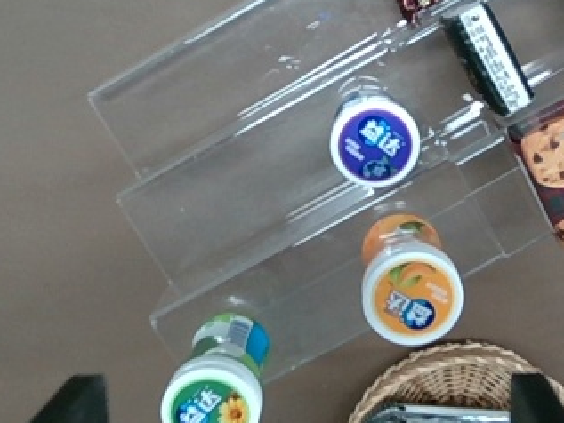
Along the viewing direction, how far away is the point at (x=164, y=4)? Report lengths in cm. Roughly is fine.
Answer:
It's roughly 57 cm from the lens.
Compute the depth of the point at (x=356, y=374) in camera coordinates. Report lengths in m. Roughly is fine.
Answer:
About 0.63 m from the camera.
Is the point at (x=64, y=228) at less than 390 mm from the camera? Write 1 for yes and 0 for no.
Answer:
0
